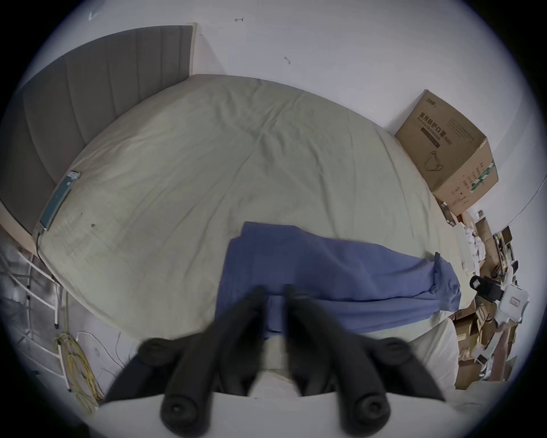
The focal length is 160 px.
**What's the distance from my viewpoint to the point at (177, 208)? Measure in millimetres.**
It's about 218 millimetres away.

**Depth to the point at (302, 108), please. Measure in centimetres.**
Roughly 55.3 centimetres from the viewpoint.

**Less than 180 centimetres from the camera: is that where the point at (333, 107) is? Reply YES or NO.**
YES

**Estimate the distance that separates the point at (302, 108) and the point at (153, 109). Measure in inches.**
~22.2 inches

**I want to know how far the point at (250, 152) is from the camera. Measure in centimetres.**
It's 32.0 centimetres away.

